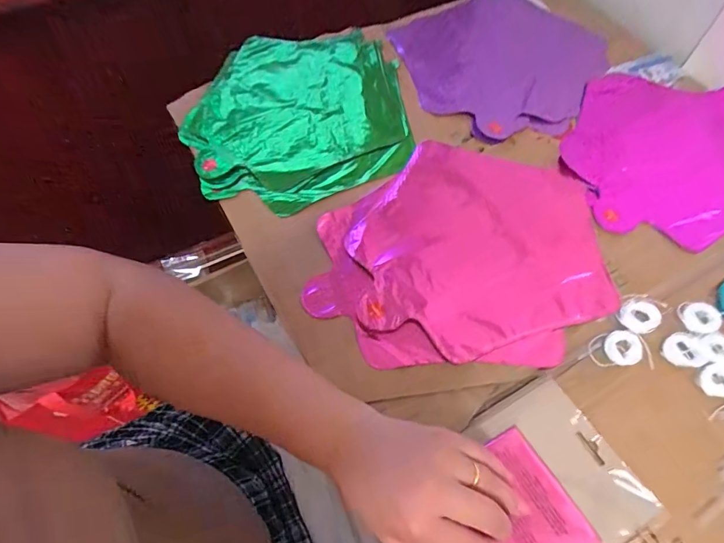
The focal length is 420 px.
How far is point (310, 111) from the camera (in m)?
0.453
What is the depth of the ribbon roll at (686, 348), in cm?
34.1
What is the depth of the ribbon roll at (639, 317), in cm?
35.3
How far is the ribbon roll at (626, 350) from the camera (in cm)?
34.2
